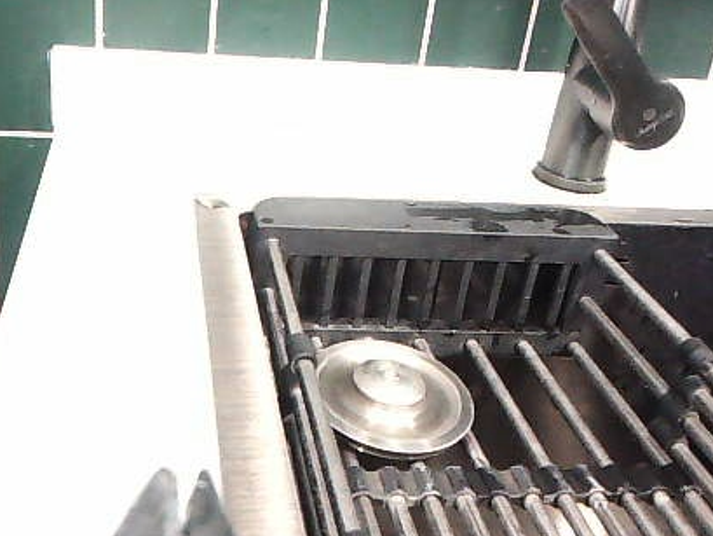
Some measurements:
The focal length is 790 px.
| L/R offset from the gripper to the faucet at 612,74 | Right 20 cm. |
| jaw tips to the round metal lid at 394,397 forward along the tool axis | 23 cm. |
| the round metal lid at 394,397 lateral side vs the fingertips | Right. |
| fingers to the faucet at 612,74 forward along the tool axis | 35 cm. |
